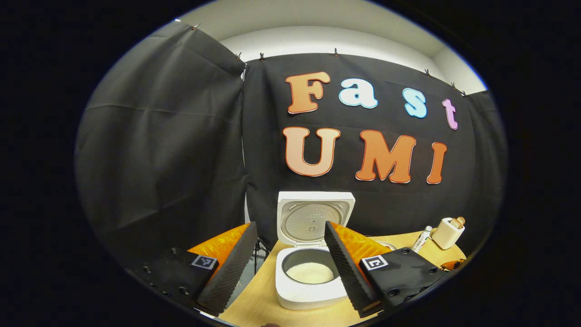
**Question:** Please report the distance between the lens and point (284, 99). I need it in cm. Digits only.
**Answer:** 81.5

**Question:** Is distance camera to point (288, 195) smaller than 20 centimeters?
**Answer:** Nope

**Question:** Measure the straight-line distance from point (179, 166) to point (278, 149). I need it in cm. Digits only.
**Answer:** 57.7

**Question:** What's the camera's distance to point (179, 166) (cm)? Digits only.
**Answer:** 44.0

**Question:** Give the depth of point (255, 198) relative to the camera. I need it in cm. Digits only.
**Answer:** 97.8

**Question:** How far away from the viewer does point (260, 146) sit (cm)? Digits only.
**Answer:** 90.7

**Question:** please estimate depth for point (278, 149)
I need it in cm. Digits only.
**Answer:** 88.4

